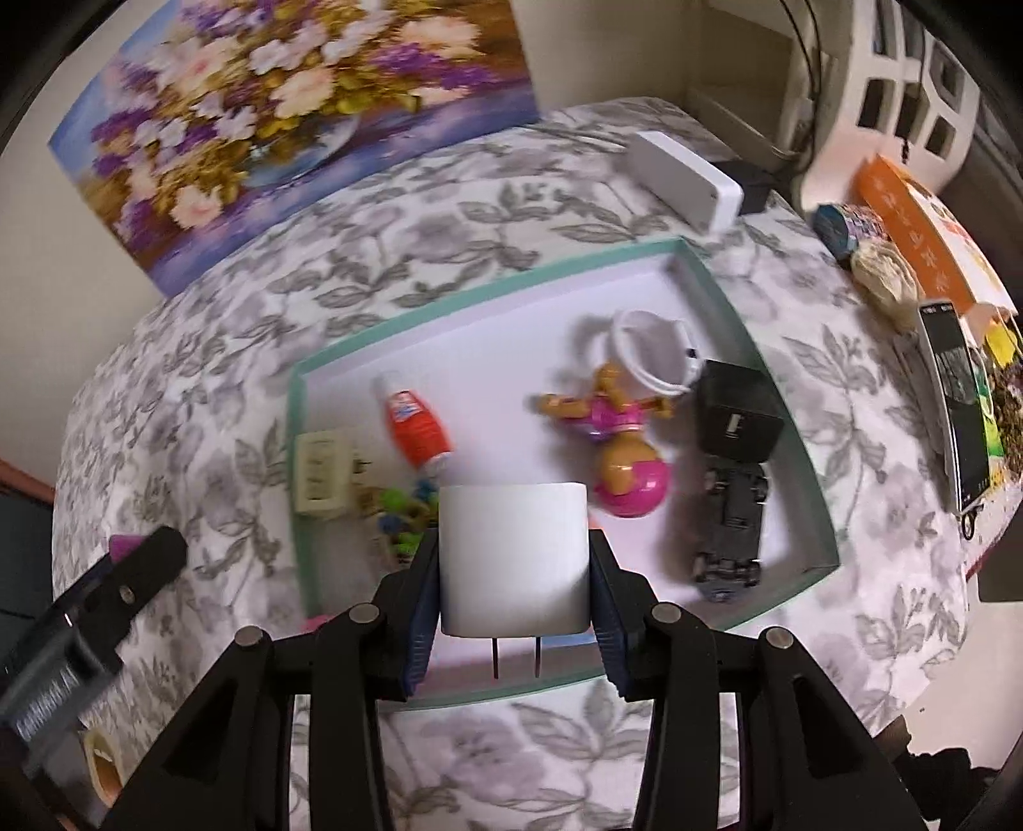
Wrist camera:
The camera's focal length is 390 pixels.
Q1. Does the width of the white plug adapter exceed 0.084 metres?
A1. no

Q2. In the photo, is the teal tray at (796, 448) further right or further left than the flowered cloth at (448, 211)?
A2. right

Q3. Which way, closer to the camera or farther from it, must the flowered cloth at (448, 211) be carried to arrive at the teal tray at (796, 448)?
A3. closer

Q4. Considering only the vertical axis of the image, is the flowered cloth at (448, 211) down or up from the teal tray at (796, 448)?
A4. up

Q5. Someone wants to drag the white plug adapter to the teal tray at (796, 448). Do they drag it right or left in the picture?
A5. right

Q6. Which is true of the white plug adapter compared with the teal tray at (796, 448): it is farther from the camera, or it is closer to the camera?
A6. closer

